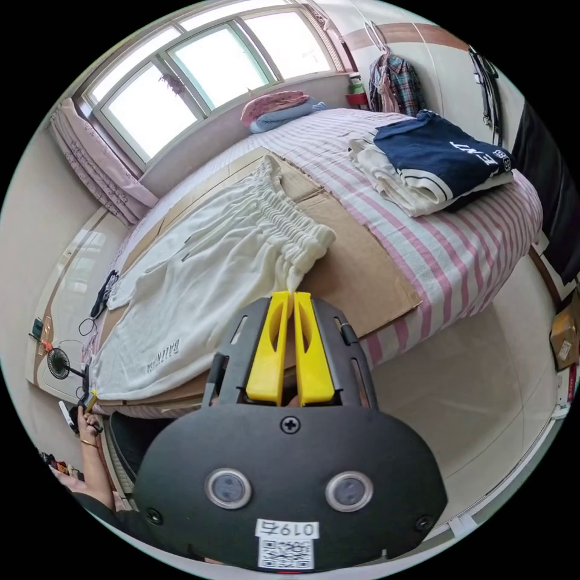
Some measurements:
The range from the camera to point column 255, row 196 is 20.3 in.
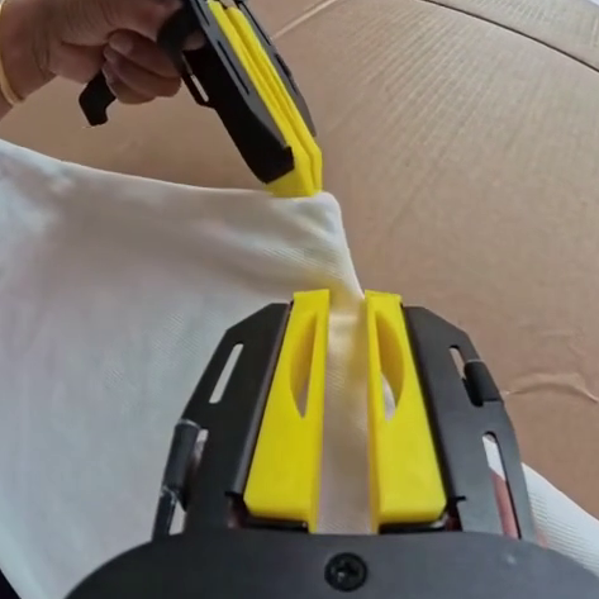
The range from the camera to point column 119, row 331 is 12.9 in.
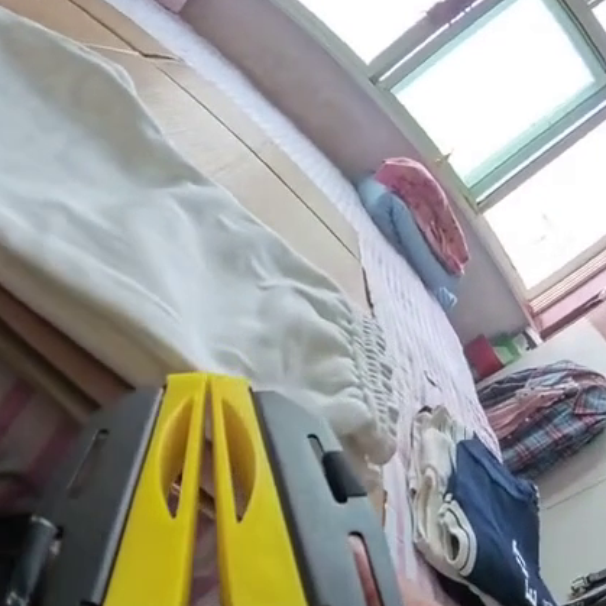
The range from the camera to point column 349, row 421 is 20.5 in.
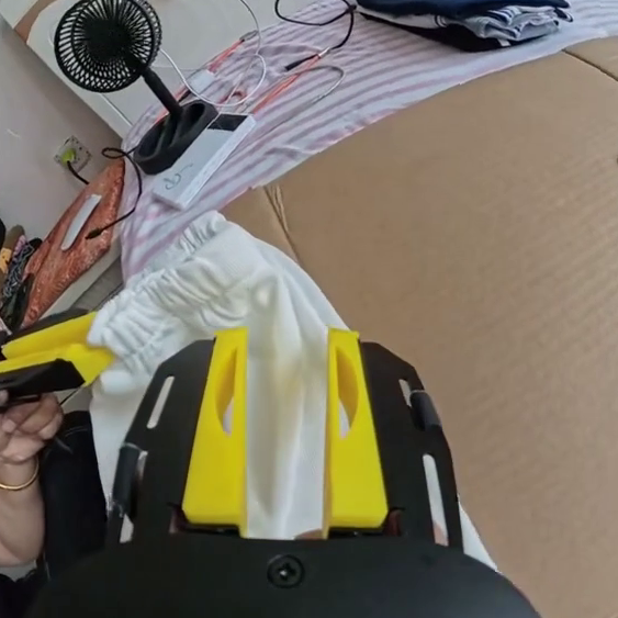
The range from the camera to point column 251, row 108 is 30.2 in.
